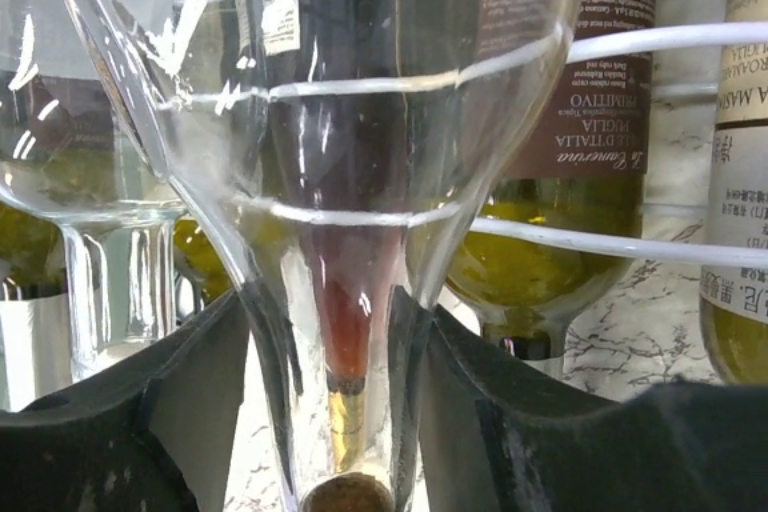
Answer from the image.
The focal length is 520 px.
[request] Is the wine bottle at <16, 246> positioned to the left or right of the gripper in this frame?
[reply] left
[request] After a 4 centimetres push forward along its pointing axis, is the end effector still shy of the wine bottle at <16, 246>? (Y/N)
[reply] Y
